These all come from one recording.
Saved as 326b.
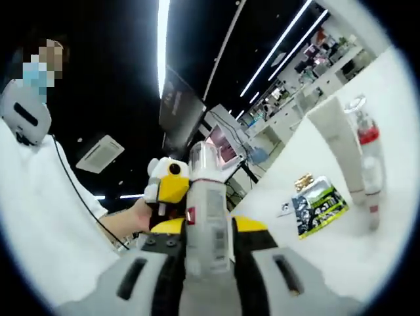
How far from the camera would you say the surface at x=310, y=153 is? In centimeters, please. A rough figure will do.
approx. 42 cm
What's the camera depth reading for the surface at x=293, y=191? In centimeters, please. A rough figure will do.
approx. 35 cm
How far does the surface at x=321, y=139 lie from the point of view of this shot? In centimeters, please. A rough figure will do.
approx. 41 cm
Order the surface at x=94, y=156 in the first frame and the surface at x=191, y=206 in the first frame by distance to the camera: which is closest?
the surface at x=191, y=206 in the first frame
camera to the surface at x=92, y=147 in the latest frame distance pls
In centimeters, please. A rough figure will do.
approx. 175 cm
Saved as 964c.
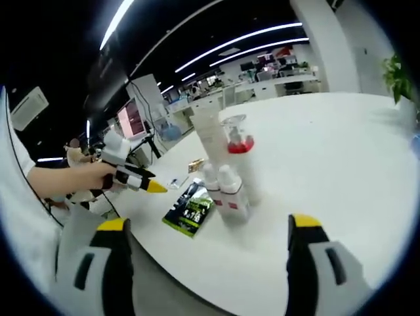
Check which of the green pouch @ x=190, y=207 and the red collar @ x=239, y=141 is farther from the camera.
the green pouch
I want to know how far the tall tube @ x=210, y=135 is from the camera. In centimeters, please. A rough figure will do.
approx. 23 cm
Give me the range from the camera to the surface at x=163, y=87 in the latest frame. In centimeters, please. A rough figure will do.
approx. 486 cm
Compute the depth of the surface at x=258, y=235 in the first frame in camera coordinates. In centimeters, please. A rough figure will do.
approx. 7 cm
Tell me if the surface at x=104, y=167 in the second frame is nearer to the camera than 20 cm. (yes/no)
no
